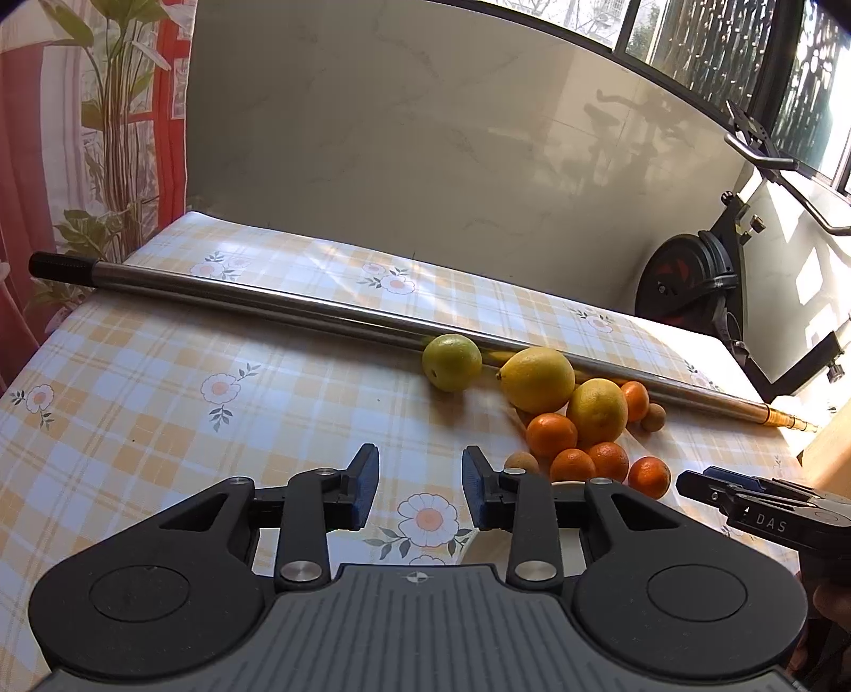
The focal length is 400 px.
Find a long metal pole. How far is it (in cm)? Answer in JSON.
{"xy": [291, 309], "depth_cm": 32.4}
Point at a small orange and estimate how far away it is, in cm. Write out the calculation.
Location: (551, 433)
Endpoints: (527, 444), (573, 423)
Size in pixels = √((573 − 527)² + (444 − 423)²) = 51 px
Real size ≈ 3.8 cm
Distance = focal length × real size ÷ size in pixels = 400 × 3.8 ÷ 51 = 29.8 cm
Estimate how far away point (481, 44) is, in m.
1.025
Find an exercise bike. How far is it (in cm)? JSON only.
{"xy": [692, 279], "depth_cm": 106.2}
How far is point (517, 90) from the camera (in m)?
1.121
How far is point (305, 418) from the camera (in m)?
0.267
